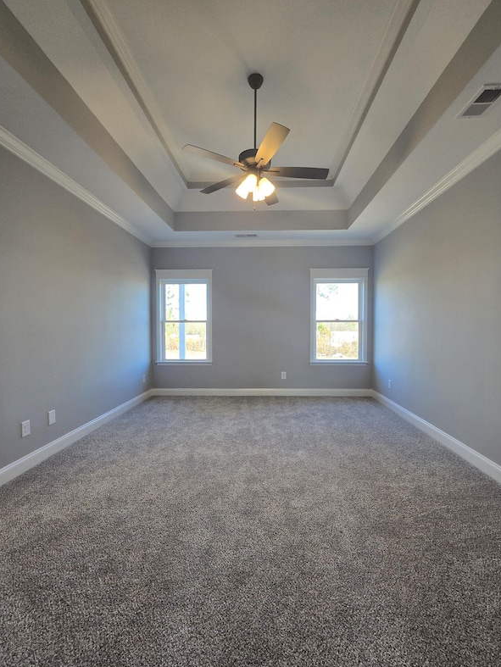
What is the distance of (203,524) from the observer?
1698mm

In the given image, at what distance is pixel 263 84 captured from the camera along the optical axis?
2418mm

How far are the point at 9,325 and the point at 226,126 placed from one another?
105 inches

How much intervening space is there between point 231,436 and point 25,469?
5.96ft

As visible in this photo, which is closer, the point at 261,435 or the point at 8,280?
the point at 8,280

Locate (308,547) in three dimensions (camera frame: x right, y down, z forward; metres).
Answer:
(0.32, 1.15, 1.51)

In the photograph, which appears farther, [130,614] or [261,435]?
[261,435]

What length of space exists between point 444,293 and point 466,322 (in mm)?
448

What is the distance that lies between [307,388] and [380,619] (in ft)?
12.6

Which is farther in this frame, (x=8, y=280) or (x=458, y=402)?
(x=458, y=402)

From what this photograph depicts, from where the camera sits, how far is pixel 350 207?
13.9ft

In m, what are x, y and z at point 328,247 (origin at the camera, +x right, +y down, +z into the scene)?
(1.34, -1.47, 4.94)

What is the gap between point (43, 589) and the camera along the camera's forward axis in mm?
1266

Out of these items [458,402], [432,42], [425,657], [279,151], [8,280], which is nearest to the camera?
[425,657]

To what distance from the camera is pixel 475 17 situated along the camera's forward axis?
166cm

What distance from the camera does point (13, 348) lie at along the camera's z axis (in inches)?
90.4

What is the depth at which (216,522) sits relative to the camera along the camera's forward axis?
171cm

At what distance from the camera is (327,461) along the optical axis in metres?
2.53

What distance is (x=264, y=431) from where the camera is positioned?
326 centimetres

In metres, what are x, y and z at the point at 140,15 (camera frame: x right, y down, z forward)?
(-0.70, -2.02, 1.88)

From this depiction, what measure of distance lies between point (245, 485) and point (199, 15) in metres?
3.20

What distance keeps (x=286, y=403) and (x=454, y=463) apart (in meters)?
2.32

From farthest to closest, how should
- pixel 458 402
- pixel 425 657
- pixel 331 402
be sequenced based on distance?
1. pixel 331 402
2. pixel 458 402
3. pixel 425 657
